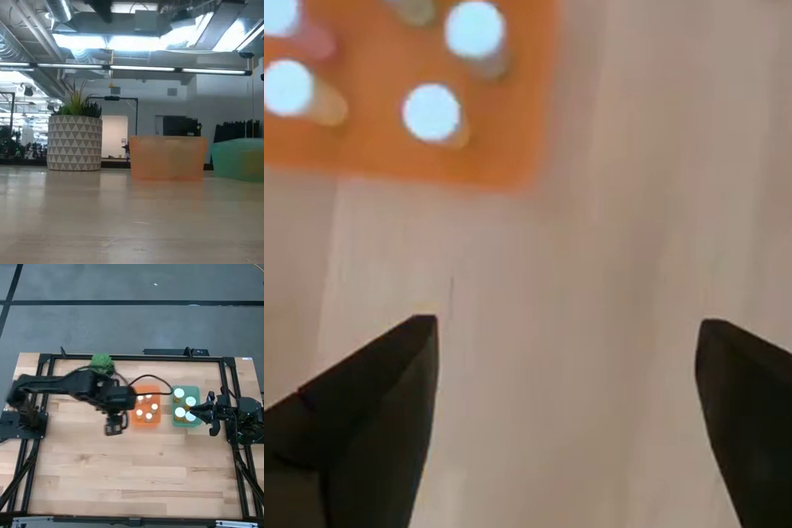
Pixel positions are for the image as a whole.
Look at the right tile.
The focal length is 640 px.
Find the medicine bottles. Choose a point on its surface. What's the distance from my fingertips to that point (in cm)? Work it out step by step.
Where the fingertips would meet: pixel (571, 352), depth ≈ 11.0 cm
Medicine bottles: pixel (430, 113), depth ≈ 29.7 cm
Ahead = object depth - fingertip depth = 29.7 - 11.0 = 18.7 cm
Right of the fingertips ≈ -4.8 cm
Down from the fingertips ≈ -7.8 cm
Distance = sqrt(ahead^2 + right^2 + down^2) = sqrt(18.7^2 + (-4.8)^2 + (-7.8)^2) = 20.8 cm
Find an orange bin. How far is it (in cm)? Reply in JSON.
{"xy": [516, 129], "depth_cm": 35.8}
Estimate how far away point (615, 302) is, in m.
0.356
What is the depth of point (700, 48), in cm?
35.0
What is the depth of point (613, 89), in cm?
35.4
